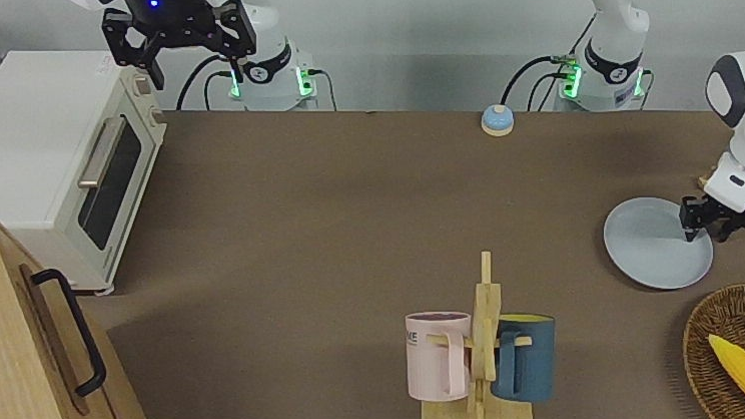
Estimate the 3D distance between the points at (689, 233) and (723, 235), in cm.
6.7
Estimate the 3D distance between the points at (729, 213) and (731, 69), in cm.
25.2
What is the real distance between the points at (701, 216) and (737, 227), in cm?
7.0
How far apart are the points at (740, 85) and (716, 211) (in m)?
0.226
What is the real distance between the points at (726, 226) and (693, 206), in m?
0.111
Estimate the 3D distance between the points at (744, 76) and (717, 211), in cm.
23.3
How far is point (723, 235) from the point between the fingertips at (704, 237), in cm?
3.1
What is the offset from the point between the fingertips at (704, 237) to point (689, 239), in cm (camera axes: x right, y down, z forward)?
-3.3, 0.3, -1.5
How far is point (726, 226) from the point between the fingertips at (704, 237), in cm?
4.1
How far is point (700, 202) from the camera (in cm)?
99.6
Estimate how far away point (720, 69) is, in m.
0.881
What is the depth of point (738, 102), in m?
0.853
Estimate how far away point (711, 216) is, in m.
1.004
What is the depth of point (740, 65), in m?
0.863
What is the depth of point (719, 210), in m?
0.992
